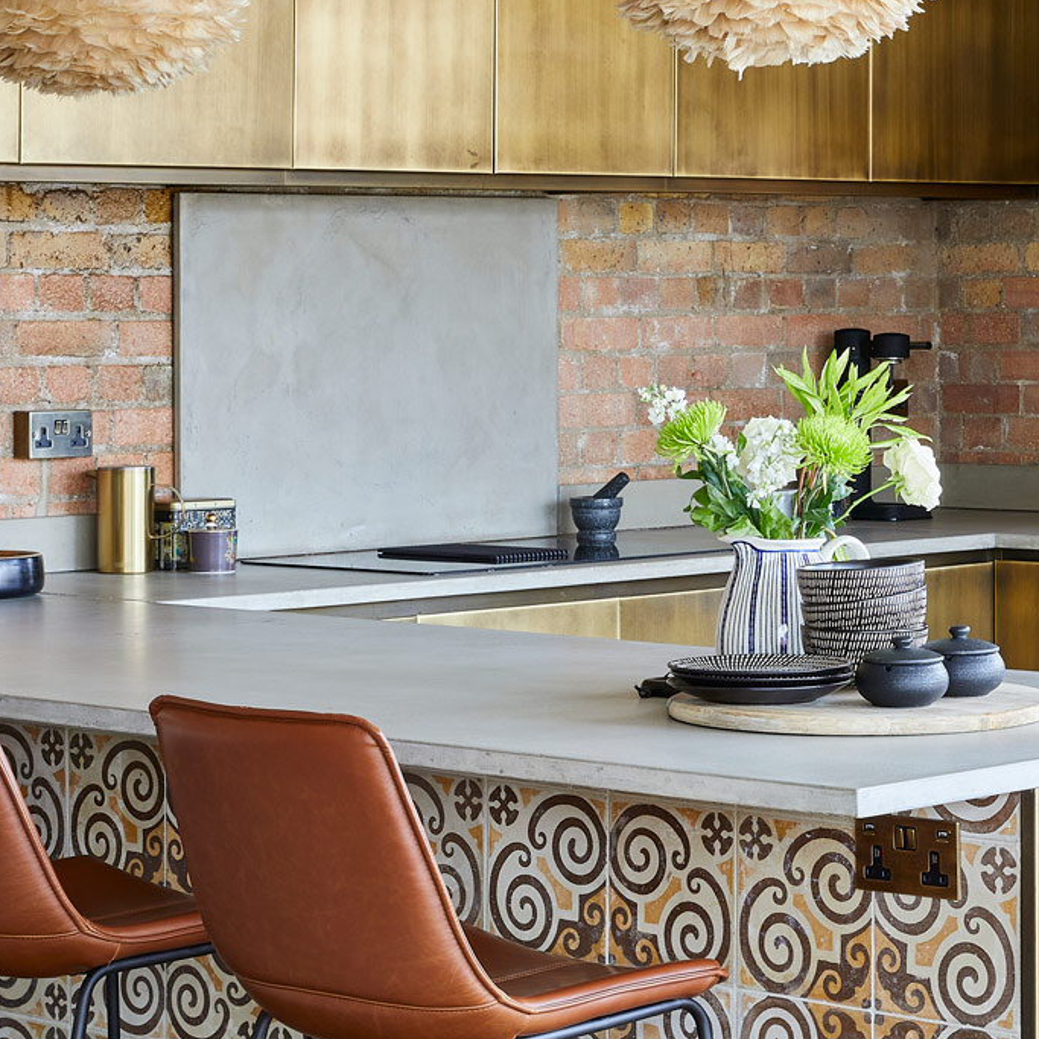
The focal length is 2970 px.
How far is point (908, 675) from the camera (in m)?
3.576
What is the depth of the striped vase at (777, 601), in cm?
382.2
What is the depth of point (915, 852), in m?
3.412
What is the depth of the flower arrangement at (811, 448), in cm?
384.8
